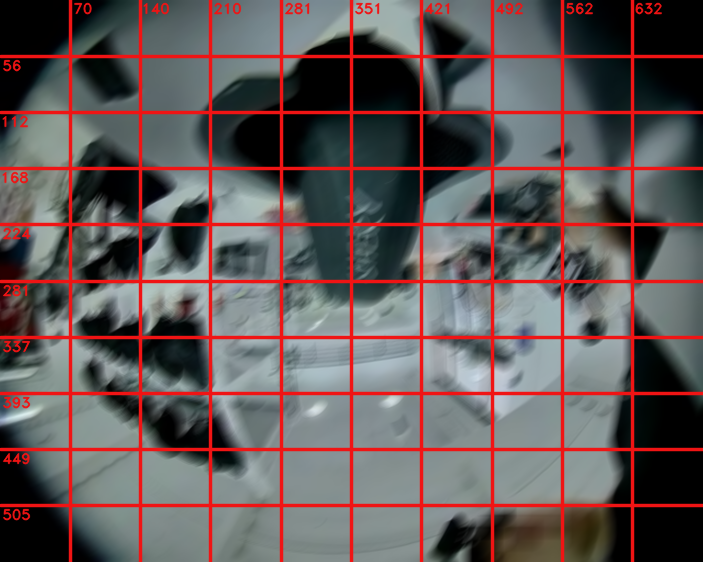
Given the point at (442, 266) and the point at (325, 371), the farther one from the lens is the point at (325, 371).
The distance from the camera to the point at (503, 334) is 8 feet.
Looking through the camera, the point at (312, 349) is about 18 feet away.
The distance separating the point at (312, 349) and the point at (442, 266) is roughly 17 feet.
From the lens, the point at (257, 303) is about 7 feet away.
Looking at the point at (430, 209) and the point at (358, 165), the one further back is the point at (430, 209).
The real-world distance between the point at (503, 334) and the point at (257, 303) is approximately 14 feet.
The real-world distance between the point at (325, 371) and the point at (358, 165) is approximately 21 feet.
